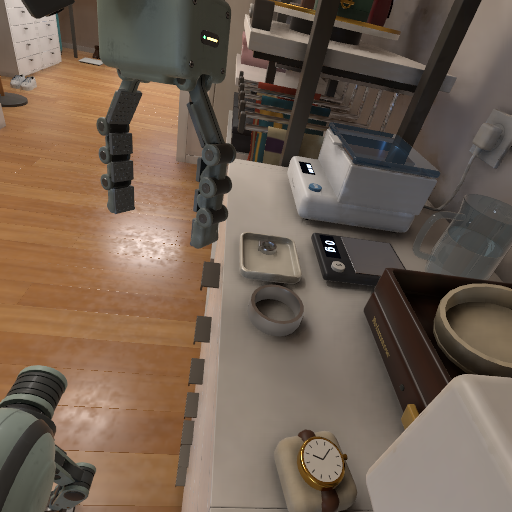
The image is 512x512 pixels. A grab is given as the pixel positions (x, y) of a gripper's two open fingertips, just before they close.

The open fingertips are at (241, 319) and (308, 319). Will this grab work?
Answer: Yes

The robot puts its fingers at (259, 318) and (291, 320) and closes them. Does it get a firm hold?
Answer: No

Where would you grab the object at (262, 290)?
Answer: [[239, 302], [309, 325]]

